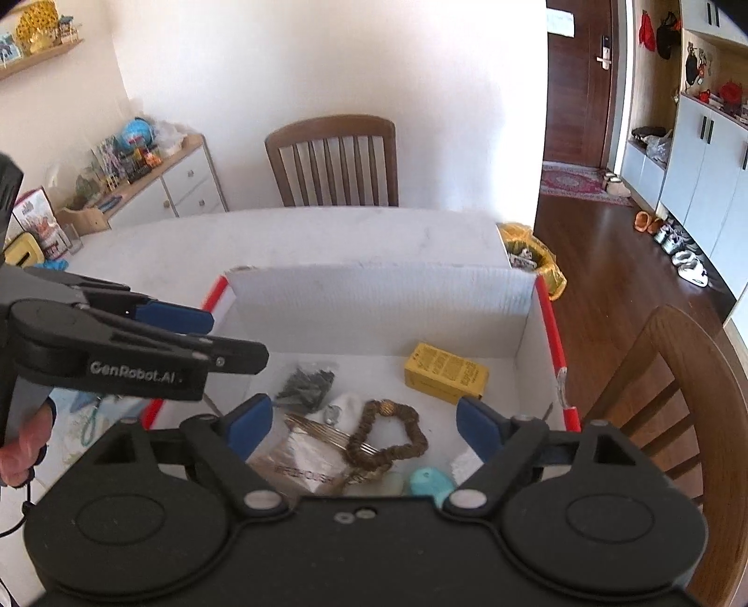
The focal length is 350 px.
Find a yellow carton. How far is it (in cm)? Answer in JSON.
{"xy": [445, 376], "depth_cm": 28.7}
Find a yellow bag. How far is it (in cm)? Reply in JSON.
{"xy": [518, 236], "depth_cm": 123.0}
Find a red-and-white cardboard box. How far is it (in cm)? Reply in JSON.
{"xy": [359, 321], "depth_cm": 32.4}
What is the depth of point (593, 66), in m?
1.722
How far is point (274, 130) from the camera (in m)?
1.144
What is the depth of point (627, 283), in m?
1.437
